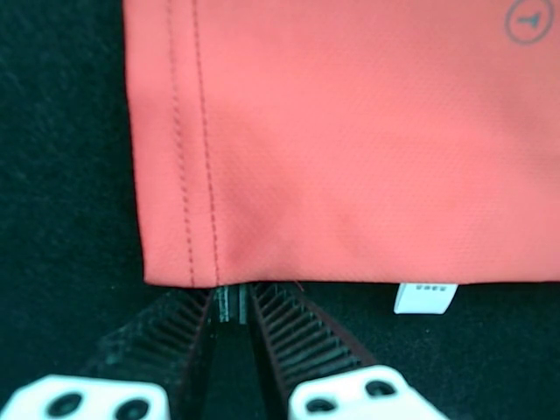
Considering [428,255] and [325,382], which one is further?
[428,255]

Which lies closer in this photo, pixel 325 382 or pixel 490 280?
pixel 325 382

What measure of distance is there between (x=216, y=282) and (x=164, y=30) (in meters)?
0.063

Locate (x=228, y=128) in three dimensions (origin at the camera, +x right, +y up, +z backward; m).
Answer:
(-0.010, 0.019, -0.098)

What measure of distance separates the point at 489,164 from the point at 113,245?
0.107m

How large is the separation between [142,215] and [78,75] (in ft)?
0.138

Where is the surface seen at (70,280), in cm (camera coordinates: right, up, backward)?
(-5.8, -2.2, -11.5)

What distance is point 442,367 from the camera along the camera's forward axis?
127 mm

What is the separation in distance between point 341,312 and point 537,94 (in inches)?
3.25

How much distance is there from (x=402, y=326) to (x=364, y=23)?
0.089m

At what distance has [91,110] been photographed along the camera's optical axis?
10.8cm

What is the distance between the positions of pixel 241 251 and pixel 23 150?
66mm

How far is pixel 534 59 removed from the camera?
0.351 feet

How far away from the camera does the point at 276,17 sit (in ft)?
0.325

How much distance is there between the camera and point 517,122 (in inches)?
4.30

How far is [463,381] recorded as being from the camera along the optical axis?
128 mm

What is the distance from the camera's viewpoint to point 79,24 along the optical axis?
0.104m

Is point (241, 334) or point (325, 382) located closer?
point (325, 382)

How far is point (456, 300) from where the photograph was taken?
0.123m

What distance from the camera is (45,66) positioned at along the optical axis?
10.6 cm

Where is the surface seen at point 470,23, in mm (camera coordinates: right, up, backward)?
(52, 47, -105)
